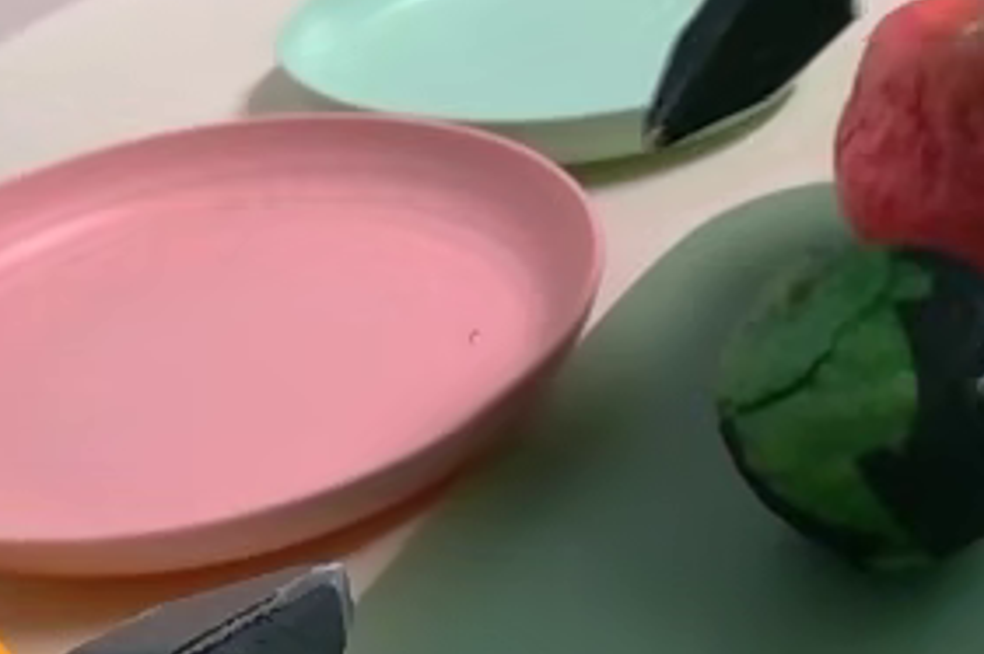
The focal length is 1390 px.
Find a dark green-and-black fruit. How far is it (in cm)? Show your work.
Position in the image: (863, 435)
Edge pixels: (809, 259), (955, 550)
Span in the image = √((955 − 809)² + (550 − 259)²) = 326 px
Actual span ≈ 5.6 cm
Depth = focal length × actual span / span in the image = 1390 × 5.6 / 326 = 23.9 cm
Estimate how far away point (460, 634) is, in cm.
25.9
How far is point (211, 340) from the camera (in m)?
0.35
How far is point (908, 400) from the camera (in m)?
0.22
